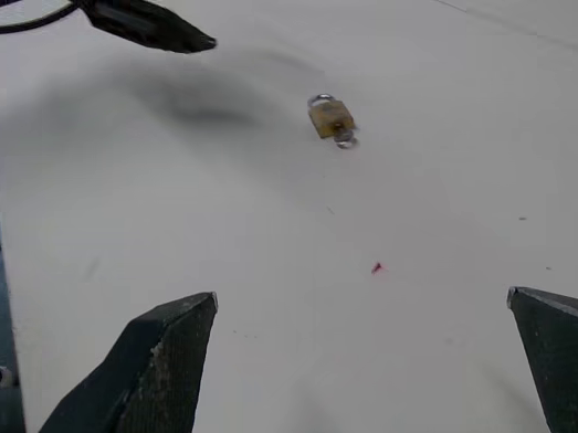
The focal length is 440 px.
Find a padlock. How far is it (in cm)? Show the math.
Location: (333, 117)
Opposite edges: (315, 130), (350, 112)
Size in the image = √((350 − 315)² + (130 − 112)²) = 39 px
Actual size ≈ 2.5 cm
Distance from the camera = focal length × actual size / size in the image = 440 × 2.5 / 39 = 28.2 cm
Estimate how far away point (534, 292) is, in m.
0.10
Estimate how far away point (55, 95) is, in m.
0.36
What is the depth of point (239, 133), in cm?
29.1
